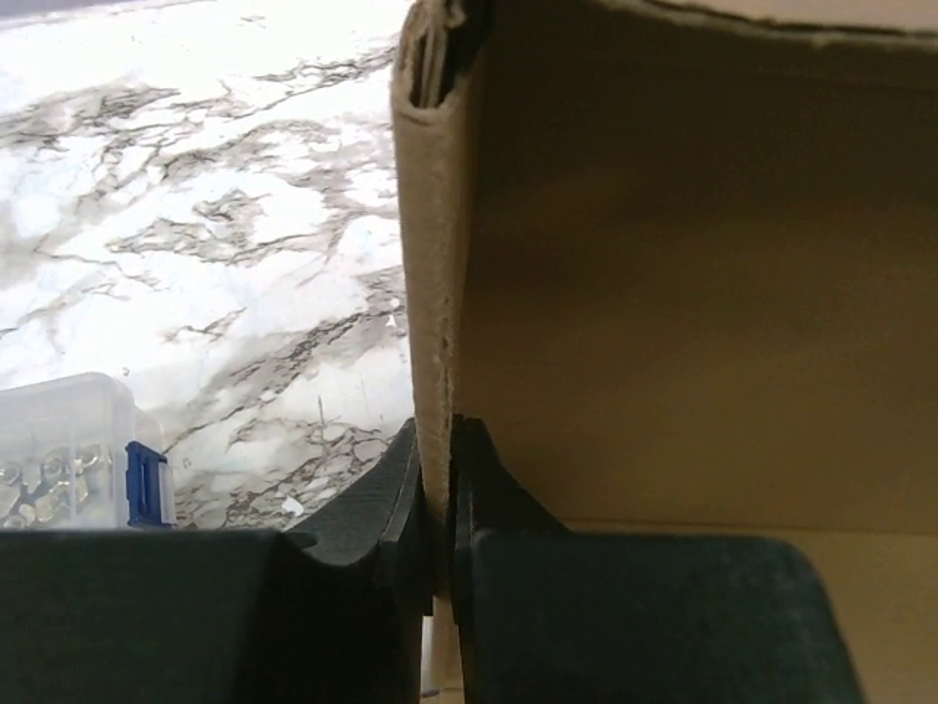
**Question:** For someone looking through this camera's viewfinder, is the cardboard at (669, 204) on their left or right?
**Answer:** right

**Question:** Someone directly in front of the camera, looking back at it, wants to face the blue latch at (144, 462). Should they turn right or left?
**Answer:** right

**Question:** Is a leftward sweep from the image centre the one that risks meeting the box at (82, 465)?
**Answer:** yes

